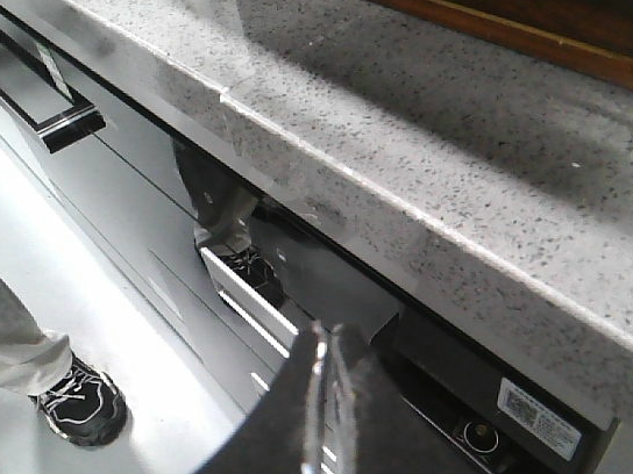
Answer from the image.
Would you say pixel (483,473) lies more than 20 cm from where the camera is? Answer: Yes
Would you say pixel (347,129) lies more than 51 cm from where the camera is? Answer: No
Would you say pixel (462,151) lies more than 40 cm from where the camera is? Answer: No
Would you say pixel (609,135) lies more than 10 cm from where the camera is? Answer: Yes
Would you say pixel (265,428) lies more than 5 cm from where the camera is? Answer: Yes
